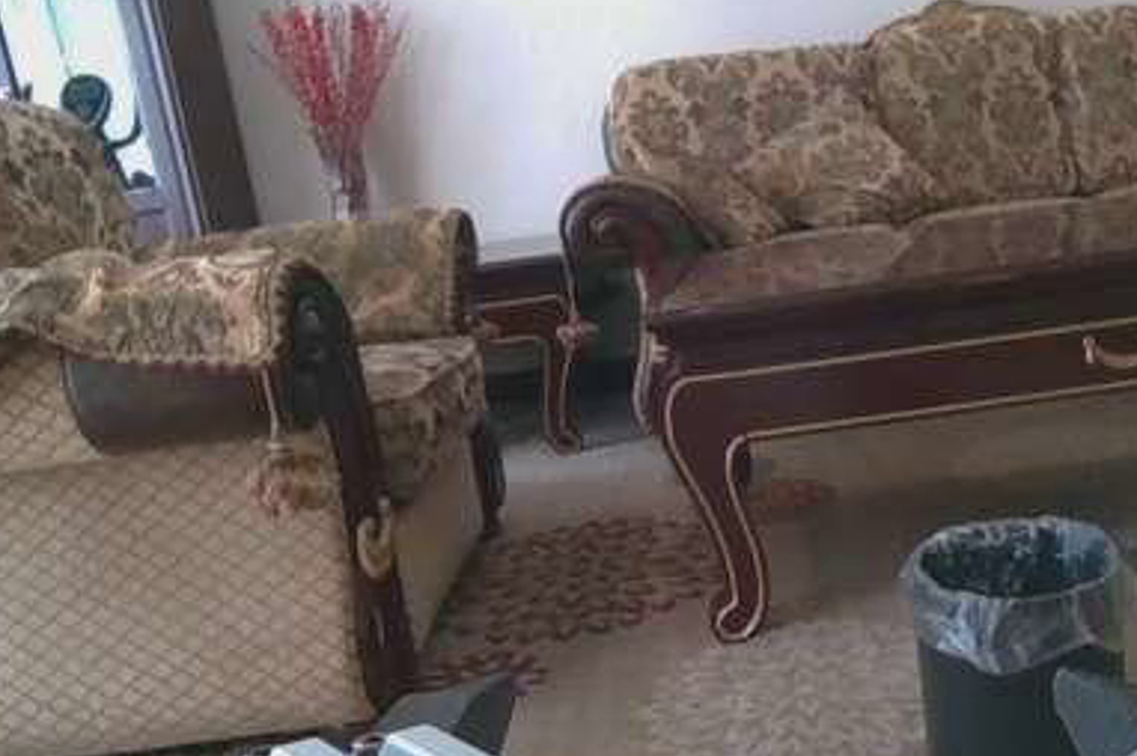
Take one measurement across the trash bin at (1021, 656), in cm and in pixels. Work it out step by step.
True size ≈ 20.2 cm
Edges: (920, 663), (1122, 650)
Apparent size = √((1122 − 920)² + (663 − 650)²) = 202 px
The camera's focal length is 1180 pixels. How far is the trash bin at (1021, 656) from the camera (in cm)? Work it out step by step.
Depth = focal length × true size ÷ apparent size = 1180 × 20.2 ÷ 202 = 118.0 cm
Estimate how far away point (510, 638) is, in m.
1.91
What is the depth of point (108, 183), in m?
2.18
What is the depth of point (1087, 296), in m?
1.67
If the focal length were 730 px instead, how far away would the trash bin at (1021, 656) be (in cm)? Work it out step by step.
Depth = focal length × true size ÷ apparent size = 730 × 20.2 ÷ 202 = 73.0 cm
